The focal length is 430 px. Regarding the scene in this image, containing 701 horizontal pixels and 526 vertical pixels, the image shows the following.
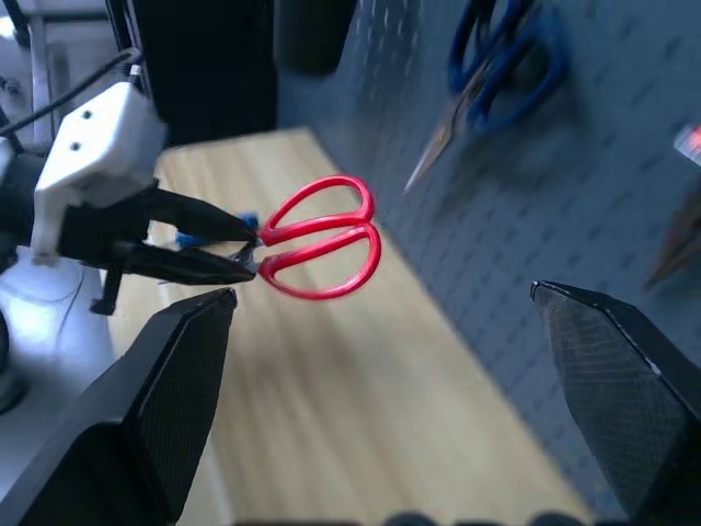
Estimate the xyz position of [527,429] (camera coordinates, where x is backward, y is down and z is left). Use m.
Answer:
(-0.354, 0.137, -0.150)

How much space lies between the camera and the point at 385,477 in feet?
1.038

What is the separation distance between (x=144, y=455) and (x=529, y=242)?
0.938 ft

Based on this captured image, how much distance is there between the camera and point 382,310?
16.46 inches

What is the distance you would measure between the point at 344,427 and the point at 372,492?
0.051 metres

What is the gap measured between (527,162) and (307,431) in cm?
25.1

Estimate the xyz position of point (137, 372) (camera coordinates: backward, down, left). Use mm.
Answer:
(-67, 17, 33)

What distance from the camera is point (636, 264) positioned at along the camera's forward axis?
0.235 m

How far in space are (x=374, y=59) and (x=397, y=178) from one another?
116mm

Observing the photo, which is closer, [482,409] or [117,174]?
[117,174]

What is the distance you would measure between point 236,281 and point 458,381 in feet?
0.714

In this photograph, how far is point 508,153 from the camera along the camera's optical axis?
0.292 metres

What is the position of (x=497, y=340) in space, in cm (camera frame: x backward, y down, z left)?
(-35.9, 6.5, -12.7)

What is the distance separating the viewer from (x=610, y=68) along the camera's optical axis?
21.8 cm

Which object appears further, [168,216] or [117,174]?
[168,216]

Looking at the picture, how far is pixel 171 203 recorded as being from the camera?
0.254 metres

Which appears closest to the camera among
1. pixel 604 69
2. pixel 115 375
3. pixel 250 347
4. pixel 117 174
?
pixel 115 375

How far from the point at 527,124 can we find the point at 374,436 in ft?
0.820

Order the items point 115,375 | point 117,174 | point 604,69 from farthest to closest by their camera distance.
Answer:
point 604,69 → point 117,174 → point 115,375

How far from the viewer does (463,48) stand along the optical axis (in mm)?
265

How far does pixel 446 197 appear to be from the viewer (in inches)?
14.60

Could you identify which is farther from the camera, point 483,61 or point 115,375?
point 483,61

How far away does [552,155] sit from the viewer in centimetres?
26.1
